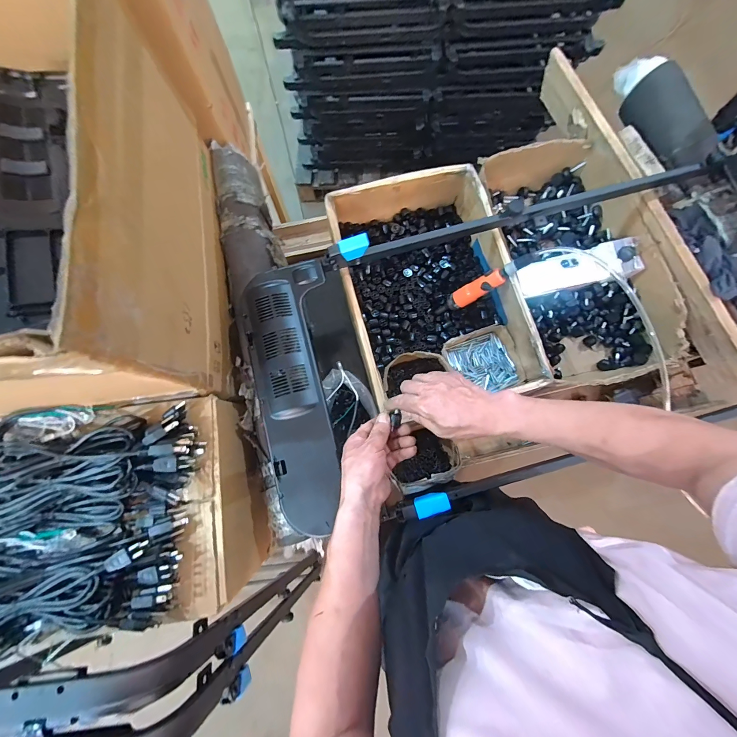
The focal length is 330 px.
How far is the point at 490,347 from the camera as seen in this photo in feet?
2.604

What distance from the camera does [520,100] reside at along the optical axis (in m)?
1.375

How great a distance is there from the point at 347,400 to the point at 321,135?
134.6 centimetres

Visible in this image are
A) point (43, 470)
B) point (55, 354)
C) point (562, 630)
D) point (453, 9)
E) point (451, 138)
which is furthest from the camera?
point (451, 138)

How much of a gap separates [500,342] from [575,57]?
1.198 m

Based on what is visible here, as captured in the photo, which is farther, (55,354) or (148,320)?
(148,320)

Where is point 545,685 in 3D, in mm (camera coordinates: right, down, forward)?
(124, 223, 233)

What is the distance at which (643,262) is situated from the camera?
75.0cm

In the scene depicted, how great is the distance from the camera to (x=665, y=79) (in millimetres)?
815

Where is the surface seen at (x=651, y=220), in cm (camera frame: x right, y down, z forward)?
(63.1, -33.0, 73.9)

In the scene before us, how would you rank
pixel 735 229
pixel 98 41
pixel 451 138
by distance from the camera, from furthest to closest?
pixel 451 138 → pixel 735 229 → pixel 98 41

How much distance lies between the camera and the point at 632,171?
0.736 metres

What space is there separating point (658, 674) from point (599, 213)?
953 mm

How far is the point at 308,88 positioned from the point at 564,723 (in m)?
1.616

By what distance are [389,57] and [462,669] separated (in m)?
1.536

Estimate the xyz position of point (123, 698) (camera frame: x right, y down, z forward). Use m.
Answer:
(-0.297, 0.400, 0.401)

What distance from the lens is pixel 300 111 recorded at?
1.260 meters

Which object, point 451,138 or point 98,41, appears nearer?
point 98,41

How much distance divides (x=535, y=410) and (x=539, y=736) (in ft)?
1.022

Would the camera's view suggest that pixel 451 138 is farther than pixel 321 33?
Yes

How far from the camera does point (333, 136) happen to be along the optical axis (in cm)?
146.5

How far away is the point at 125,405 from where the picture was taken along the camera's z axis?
0.565 metres

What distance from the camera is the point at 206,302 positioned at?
58.0 centimetres
